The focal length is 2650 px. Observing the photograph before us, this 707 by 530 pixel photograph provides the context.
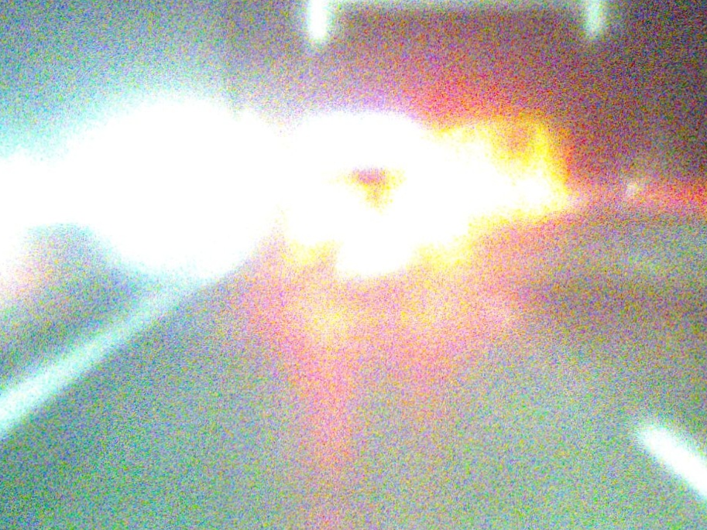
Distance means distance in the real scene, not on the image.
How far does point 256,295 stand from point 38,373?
39.5 ft

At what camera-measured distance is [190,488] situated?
12.0 meters

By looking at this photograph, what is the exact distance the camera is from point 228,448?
1394 cm

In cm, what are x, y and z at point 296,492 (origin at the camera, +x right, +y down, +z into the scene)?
(-26, 105, 1228)

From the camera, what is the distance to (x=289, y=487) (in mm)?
12604

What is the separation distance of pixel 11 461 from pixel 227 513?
2.36 meters

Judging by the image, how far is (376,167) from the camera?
30860mm

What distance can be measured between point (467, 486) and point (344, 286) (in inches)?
727

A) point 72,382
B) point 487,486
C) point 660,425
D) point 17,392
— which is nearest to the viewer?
point 487,486

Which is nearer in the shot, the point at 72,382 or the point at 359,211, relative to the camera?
the point at 72,382

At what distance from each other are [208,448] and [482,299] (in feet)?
55.8

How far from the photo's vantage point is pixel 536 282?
101 ft

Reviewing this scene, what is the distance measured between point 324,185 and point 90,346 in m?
8.59

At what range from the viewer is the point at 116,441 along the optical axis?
1396cm

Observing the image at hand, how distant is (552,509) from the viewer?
38.3ft

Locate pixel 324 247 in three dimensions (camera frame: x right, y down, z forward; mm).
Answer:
(-338, -205, 30885)

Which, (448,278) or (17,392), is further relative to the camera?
(448,278)

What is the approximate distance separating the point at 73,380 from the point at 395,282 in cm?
1223

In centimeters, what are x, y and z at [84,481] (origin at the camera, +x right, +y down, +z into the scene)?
(-130, 104, 1288)

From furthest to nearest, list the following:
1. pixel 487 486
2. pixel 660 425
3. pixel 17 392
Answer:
pixel 17 392
pixel 660 425
pixel 487 486

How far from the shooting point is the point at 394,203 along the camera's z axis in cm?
3066

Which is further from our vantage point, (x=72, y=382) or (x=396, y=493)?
(x=72, y=382)

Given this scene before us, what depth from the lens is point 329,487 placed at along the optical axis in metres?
12.4
